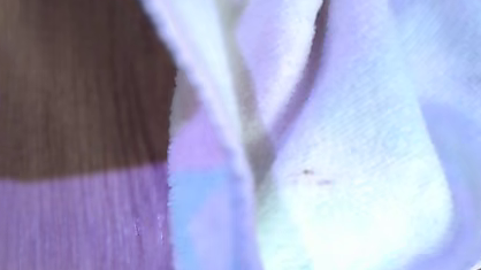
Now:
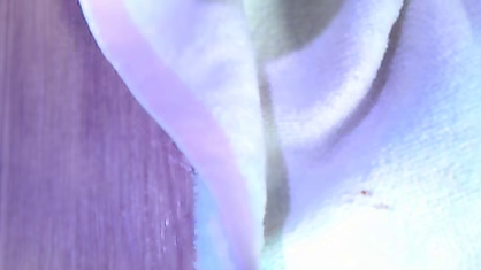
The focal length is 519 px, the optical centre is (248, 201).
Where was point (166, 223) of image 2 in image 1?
[125, 207]
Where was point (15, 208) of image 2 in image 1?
out of view
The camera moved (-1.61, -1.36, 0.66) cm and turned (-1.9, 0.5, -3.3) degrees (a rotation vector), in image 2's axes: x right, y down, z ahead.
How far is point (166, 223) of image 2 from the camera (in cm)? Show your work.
Same point in image 1: (125, 207)
Lens distortion: small
Corrected for the turn = (125, 207) rotated by (1.9, -0.5, 3.3) degrees = (121, 183)
Parallax in x = 121 - 166 = -45 px
Pixels from centre = 121 - 248 = -127 px
Depth = (focal length · move right - pixels from centre · move ahead) / parallax = (519 · (-1.61) - (-127) · 0.66) / (-45) = (-835.59 - (-83.82)) / (-45) = -751.77 / (-45) = 16.7 cm
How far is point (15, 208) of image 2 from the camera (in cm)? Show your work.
Same point in image 1: out of view, so can't triangulate
Depth ≈ 17.2 cm
